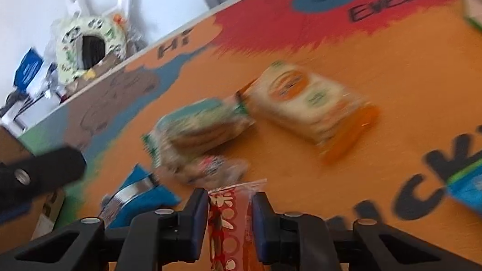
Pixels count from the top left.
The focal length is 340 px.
### Does the right side of the frame lie nearer to the cracker packet located at (314, 106) than the left side does?
A. no B. yes
B

### Is the strip of image to the left of the cracker packet located at (314, 106) wider than the strip to its right?
A. yes B. no
A

